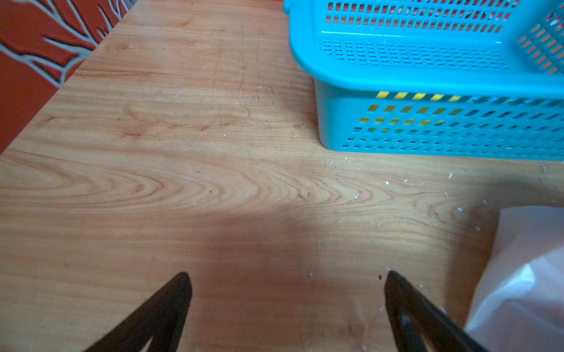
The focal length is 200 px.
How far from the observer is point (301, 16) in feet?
0.367

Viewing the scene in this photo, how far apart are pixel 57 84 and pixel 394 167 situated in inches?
17.15

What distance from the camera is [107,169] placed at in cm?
18.1

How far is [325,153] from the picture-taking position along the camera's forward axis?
19.7 cm

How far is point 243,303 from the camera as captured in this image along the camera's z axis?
0.448ft

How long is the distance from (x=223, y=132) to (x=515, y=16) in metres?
0.412

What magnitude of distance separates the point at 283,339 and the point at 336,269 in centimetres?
5.5

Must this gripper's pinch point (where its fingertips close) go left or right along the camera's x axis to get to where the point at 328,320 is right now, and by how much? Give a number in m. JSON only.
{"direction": "right", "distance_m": 0.029}

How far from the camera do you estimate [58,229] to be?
15.6cm

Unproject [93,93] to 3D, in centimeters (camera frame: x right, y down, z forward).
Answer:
(-22.1, -8.1, 22.6)

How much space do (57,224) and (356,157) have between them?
0.259 metres

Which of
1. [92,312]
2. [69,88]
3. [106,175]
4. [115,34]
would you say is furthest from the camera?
[115,34]

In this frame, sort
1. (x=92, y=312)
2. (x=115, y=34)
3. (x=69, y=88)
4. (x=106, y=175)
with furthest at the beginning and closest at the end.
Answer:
(x=115, y=34) > (x=69, y=88) > (x=106, y=175) > (x=92, y=312)

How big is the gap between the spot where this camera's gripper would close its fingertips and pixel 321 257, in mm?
66

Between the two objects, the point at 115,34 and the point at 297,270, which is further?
the point at 115,34

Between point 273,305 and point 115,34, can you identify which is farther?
point 115,34

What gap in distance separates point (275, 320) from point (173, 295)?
8.0 cm

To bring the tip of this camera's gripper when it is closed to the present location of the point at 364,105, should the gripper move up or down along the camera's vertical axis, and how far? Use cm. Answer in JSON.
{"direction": "up", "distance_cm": 8.7}

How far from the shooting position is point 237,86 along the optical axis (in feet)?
0.780

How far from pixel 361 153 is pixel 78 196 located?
25.6cm

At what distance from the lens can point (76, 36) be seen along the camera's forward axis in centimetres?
28.6

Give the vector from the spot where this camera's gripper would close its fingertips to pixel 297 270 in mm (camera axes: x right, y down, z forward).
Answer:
(9, 20, 53)

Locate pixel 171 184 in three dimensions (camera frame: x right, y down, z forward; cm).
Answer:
(-10.2, 1.3, 17.7)

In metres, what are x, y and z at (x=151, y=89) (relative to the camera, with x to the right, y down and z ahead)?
(-0.158, -0.087, 0.231)

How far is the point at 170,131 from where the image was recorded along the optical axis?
203 mm

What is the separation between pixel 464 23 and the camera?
0.904ft

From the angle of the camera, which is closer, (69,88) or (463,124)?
(463,124)
